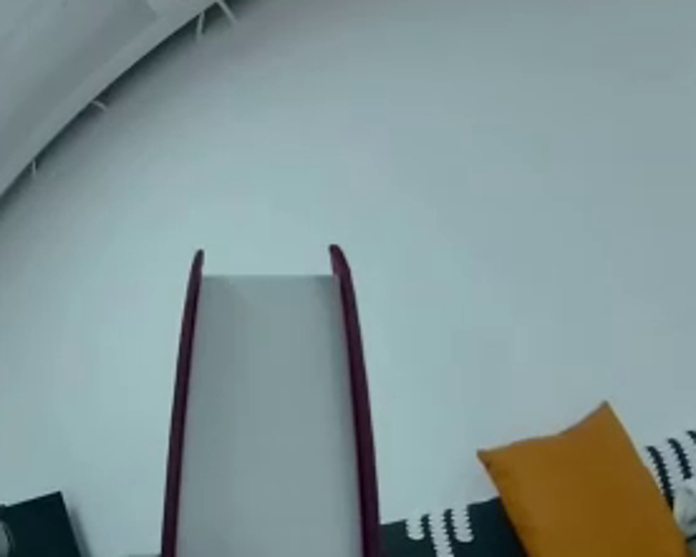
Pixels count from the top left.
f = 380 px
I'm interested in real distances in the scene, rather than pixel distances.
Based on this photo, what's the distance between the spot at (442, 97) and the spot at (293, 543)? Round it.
131cm
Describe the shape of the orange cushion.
It is roughly square with pointed corners.
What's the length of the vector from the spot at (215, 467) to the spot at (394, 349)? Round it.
101cm
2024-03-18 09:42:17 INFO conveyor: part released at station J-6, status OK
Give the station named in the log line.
J-6
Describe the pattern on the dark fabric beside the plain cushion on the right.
It has white stripe-like markings on a dark background.
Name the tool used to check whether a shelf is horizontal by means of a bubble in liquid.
A spirit level
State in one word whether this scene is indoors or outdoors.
Indoors
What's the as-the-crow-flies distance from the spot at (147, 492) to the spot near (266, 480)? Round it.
148cm
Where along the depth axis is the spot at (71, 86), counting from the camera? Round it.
136cm
